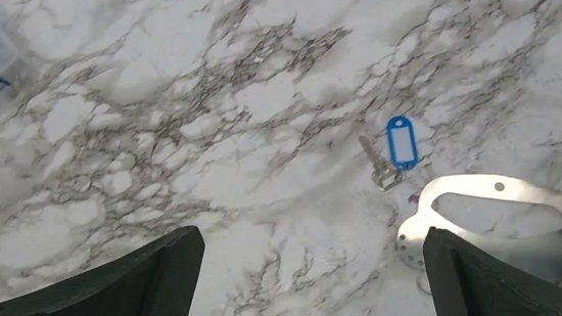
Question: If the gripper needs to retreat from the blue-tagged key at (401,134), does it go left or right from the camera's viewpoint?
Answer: left

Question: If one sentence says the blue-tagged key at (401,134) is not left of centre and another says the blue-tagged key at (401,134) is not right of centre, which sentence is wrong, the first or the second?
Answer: the second

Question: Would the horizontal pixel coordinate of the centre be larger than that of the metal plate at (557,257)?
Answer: no

